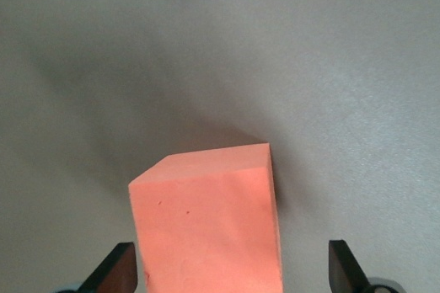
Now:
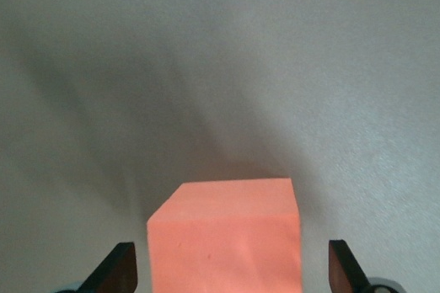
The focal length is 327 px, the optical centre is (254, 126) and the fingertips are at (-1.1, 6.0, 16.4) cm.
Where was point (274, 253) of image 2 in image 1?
[247, 208]
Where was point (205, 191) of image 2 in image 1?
[188, 160]
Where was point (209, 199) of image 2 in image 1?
[190, 165]
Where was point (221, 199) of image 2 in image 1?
[200, 164]
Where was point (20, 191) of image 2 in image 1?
[22, 178]
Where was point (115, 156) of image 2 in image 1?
[107, 138]
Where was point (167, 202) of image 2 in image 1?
[150, 169]
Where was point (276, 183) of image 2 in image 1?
[254, 147]
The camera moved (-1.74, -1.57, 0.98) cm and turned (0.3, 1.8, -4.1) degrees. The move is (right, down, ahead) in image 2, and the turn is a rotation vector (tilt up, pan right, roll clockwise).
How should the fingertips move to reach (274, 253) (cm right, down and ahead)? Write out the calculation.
In image 1: (247, 208)
Lens distortion: small
Without the rotation = (247, 208) rotated by (-0.3, -1.8, 4.1) degrees = (231, 209)
Disparity in y = 209 - 253 = -44 px
Pixels from centre = 209 - 126 = 83 px
Depth = (focal length × move down - pixels from centre × move ahead) / disparity = (327 × (-1.57) - 83 × 0.98) / (-44) = (-513.39 - 81.34) / (-44) = -594.73 / (-44) = 13.5 cm
Right of the camera = (x - centre x) × depth / focal length = (274 - 254) × 13.5 / 327 = 0.8 cm
Down from the camera = (y - centre y) × depth / focal length = (253 - 126) × 13.5 / 327 = 5.2 cm
From the fingertips = (right, down, depth) - fingertips = (0.8, 5.2, 13.5) - (-1.1, 6.0, 16.4) = (1.9, -0.8, -2.9) cm
Between the fingers? maybe
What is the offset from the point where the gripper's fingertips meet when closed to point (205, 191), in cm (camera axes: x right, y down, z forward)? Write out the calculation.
In image 1: (188, 160)
Lens distortion: small
Without the rotation = (188, 160) rotated by (-0.3, -1.8, 4.1) degrees = (175, 157)
Disparity in y = 157 - 191 = -34 px
Pixels from centre = 157 - 126 = 31 px
Depth = (focal length × move down - pixels from centre × move ahead) / disparity = (327 × (-1.57) - 31 × 0.98) / (-34) = (-513.39 - 30.38) / (-34) = -543.77 / (-34) = 16.0 cm
Right of the camera = (x - centre x) × depth / focal length = (205 - 254) × 16.0 / 327 = -2.4 cm
Down from the camera = (y - centre y) × depth / focal length = (191 - 126) × 16.0 / 327 = 3.2 cm
From the fingertips = (right, down, depth) - fingertips = (-2.4, 3.2, 16.0) - (-1.1, 6.0, 16.4) = (-1.3, -2.8, -0.4) cm
Between the fingers? no
